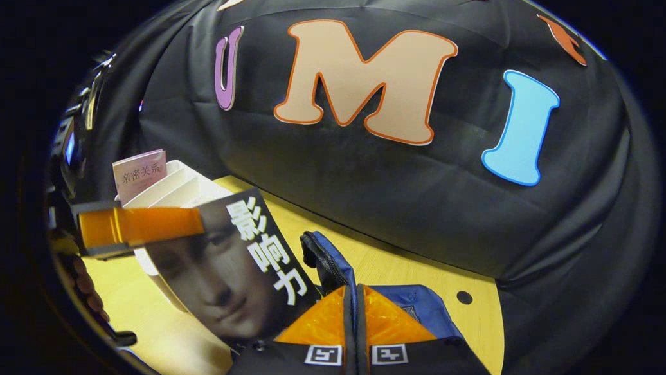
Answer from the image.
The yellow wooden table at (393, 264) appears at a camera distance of 50.8 cm.
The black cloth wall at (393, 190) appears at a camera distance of 46.6 cm.
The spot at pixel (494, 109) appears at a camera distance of 28.5 cm.
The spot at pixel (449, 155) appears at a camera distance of 37.2 cm.
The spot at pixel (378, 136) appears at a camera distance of 41.6 cm.
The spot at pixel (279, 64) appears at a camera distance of 40.1 cm.
